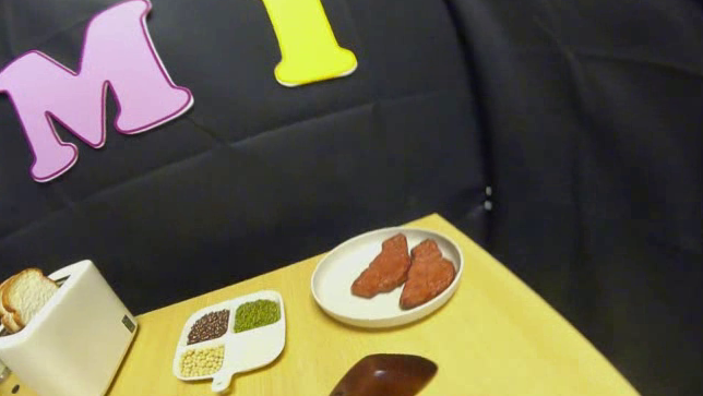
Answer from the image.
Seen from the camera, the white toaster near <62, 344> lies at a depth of 28 cm.
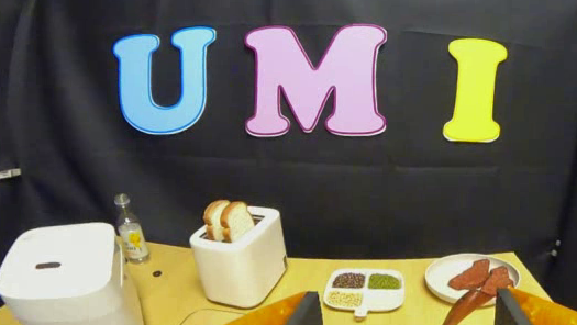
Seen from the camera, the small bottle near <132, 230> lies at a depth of 80 cm.
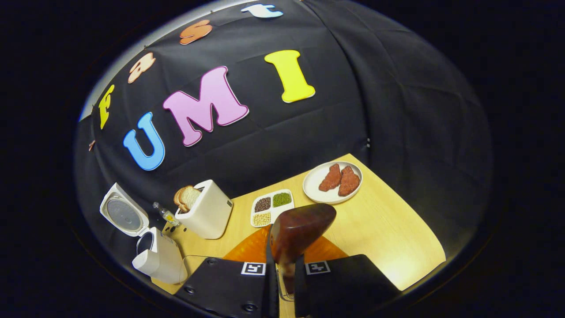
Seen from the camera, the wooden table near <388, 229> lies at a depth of 21 cm.
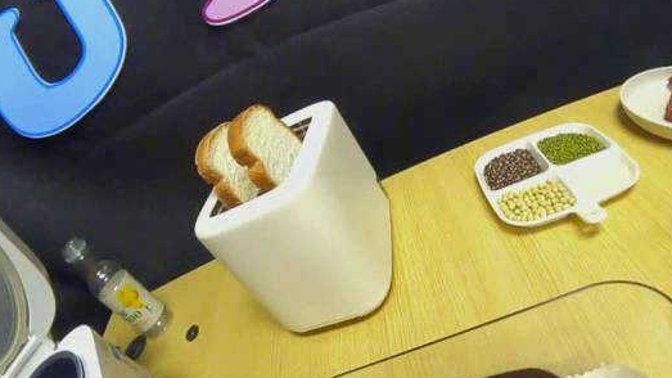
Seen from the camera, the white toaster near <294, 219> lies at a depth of 31 cm.
